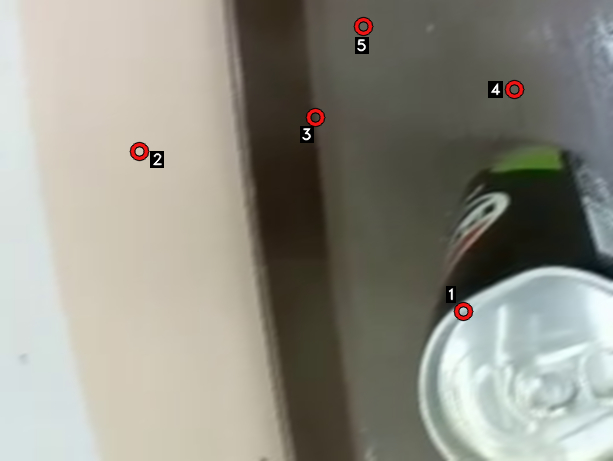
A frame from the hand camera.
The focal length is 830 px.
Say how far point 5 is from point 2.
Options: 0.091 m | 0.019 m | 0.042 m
0.091 m
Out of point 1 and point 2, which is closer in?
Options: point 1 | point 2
point 1
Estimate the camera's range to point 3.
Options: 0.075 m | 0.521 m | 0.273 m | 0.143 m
0.273 m
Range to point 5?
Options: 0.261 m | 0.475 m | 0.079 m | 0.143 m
0.261 m
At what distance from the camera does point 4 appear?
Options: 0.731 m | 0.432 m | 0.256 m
0.256 m
